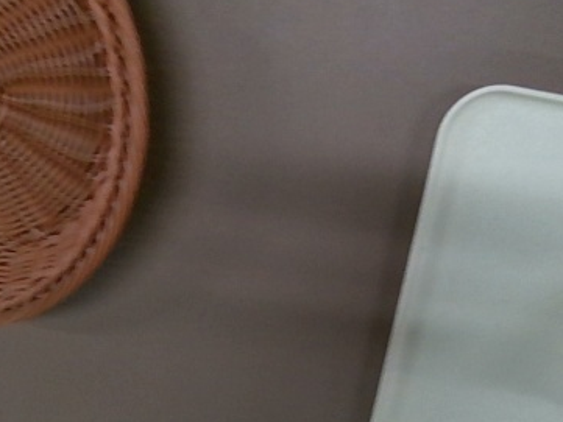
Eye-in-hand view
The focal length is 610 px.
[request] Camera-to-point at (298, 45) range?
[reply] 36.3 centimetres
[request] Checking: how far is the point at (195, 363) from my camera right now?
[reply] 42.3 centimetres
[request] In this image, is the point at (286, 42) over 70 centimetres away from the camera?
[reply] No
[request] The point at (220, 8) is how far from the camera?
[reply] 36.6 centimetres
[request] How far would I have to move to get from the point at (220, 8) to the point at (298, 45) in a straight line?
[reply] 5.0 centimetres
